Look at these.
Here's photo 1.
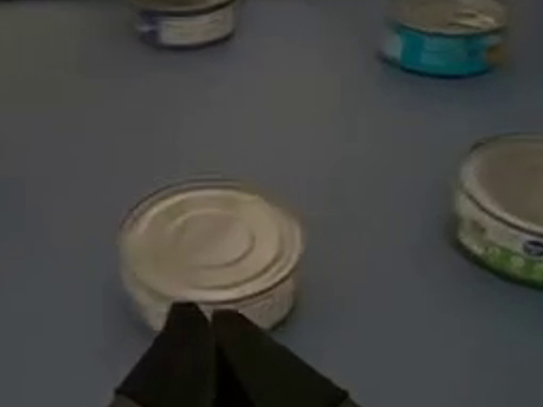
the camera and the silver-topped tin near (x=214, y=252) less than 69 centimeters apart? Yep
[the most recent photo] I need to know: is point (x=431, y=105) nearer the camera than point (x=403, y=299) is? Nope
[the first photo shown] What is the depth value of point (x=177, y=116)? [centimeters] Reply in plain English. About 45.5 centimeters from the camera.
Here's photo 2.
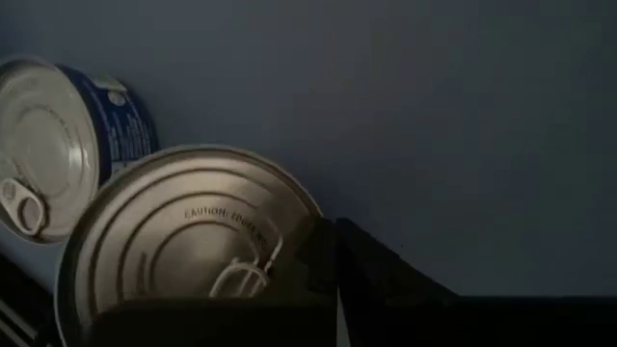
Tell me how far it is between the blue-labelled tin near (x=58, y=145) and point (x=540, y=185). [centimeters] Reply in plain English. Around 19.8 centimeters.
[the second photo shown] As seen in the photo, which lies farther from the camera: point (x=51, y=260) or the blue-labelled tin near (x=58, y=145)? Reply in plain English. It's point (x=51, y=260).
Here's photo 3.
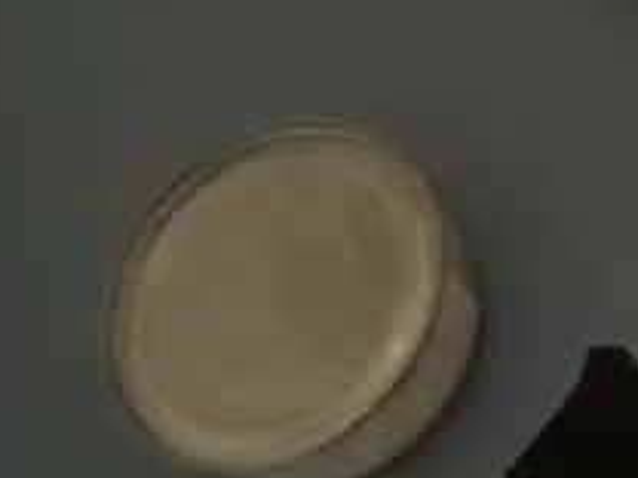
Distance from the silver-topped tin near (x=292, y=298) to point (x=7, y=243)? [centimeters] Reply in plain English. I'd say 13.0 centimeters.
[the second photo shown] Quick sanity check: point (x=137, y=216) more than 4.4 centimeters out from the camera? Yep
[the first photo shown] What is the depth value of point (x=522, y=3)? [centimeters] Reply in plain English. Estimated at 59.4 centimeters.
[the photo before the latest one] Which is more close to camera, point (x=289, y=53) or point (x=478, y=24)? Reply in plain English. The nearer one is point (x=478, y=24).
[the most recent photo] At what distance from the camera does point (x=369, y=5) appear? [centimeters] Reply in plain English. Somewhere near 30.8 centimeters.
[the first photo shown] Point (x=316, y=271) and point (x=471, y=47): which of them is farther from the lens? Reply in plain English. Point (x=471, y=47) is the farther one.
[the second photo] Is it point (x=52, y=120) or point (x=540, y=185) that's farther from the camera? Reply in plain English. Looks like point (x=52, y=120).
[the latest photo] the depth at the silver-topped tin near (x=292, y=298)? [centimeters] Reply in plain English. Looks like 23.5 centimeters.
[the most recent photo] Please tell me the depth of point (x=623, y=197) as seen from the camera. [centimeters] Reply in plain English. The depth is 24.2 centimeters.
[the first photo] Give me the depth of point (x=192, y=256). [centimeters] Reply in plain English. 30.4 centimeters.
